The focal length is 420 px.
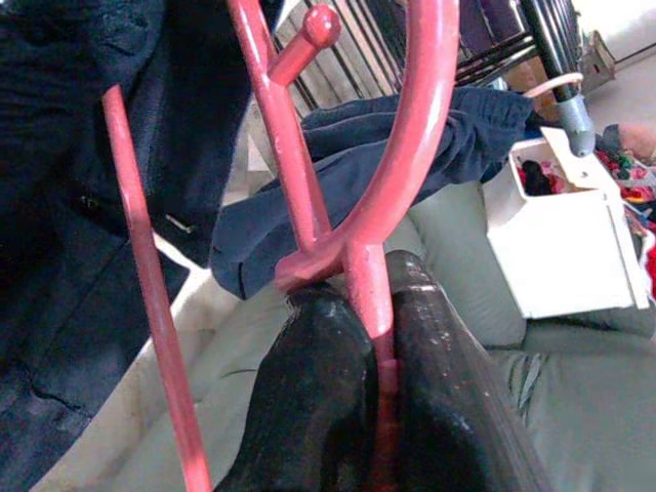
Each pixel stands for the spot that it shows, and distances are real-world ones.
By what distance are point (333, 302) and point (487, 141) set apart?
376 millimetres

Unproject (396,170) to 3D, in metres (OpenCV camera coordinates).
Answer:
(0.011, -0.011, 0.065)

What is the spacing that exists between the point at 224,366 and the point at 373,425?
65.4cm

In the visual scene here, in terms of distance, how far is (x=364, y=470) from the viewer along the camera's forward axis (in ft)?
0.20

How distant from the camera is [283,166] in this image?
0.09 metres

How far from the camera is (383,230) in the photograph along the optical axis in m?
0.07

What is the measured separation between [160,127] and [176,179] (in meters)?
0.02

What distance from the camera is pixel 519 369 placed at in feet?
2.99

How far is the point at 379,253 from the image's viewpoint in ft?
0.23

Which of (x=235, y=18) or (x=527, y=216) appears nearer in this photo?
(x=235, y=18)

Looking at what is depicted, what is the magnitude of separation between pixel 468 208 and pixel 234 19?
0.88 m

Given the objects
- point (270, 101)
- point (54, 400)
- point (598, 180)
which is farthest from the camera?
point (598, 180)

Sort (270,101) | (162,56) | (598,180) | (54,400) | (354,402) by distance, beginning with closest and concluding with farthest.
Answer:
(354,402)
(270,101)
(162,56)
(54,400)
(598,180)

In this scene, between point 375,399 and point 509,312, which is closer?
point 375,399

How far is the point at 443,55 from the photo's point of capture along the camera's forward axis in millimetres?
63

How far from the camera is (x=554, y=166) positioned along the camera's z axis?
1007mm

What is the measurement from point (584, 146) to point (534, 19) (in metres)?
0.13

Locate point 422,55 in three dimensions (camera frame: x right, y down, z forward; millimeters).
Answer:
(15, -29, 63)

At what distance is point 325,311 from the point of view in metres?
0.07

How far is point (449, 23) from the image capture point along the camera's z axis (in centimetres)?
6.2

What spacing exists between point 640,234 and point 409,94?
41.41 inches

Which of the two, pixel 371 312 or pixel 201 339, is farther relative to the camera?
pixel 201 339

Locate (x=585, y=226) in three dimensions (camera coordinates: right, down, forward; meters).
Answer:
(0.556, -0.033, 0.877)
